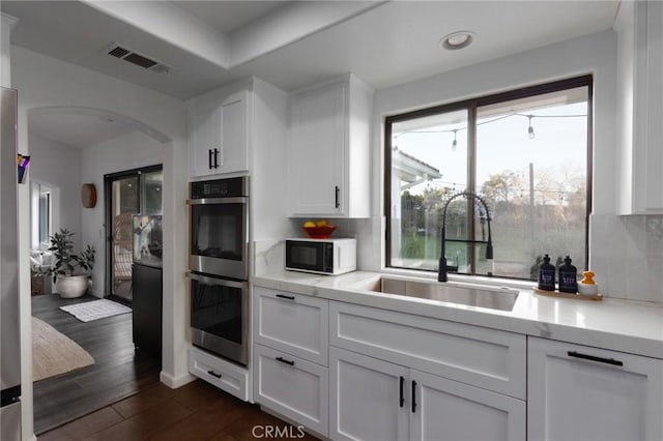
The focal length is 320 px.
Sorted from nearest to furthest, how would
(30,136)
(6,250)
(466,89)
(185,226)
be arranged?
(6,250), (466,89), (185,226), (30,136)

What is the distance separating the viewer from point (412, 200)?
248cm

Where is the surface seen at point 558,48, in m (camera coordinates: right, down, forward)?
(1.31, -0.99, 1.86)

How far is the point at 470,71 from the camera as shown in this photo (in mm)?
2125

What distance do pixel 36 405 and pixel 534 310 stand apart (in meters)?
3.29

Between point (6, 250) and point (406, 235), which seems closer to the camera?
point (6, 250)

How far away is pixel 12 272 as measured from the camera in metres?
1.07

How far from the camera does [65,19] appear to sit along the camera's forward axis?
160 cm

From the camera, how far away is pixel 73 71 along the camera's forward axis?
2059 mm

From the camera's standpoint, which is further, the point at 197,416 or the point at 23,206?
the point at 197,416

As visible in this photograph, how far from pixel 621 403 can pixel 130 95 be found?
10.4 feet

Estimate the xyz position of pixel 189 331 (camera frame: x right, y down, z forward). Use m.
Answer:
(-1.17, 0.91, 2.64)

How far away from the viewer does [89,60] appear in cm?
201

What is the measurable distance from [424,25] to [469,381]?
5.70 ft

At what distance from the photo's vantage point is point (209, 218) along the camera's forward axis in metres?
2.48

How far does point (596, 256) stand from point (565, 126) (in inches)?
30.7

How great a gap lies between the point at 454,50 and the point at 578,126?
0.86 meters

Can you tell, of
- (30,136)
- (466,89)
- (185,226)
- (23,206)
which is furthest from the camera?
(30,136)

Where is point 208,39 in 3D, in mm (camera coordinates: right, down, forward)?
(-764, -1125, 2006)

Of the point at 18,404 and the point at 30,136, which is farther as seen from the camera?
the point at 30,136

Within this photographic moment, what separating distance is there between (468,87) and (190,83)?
195 cm

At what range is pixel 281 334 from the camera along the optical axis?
2.10 m

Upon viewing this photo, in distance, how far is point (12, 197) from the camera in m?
1.07
